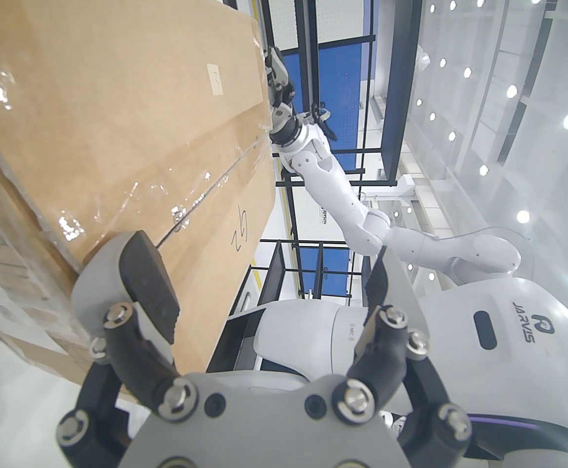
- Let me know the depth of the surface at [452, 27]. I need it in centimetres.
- 432.2 centimetres
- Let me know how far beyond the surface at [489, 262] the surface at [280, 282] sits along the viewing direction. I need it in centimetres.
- 136.8 centimetres
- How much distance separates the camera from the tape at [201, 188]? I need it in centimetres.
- 18.0 centimetres
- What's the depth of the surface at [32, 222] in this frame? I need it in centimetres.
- 7.4 centimetres
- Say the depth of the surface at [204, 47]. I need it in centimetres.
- 18.3 centimetres
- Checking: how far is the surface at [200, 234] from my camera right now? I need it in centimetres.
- 17.8 centimetres
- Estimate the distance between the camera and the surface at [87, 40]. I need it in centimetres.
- 9.2 centimetres
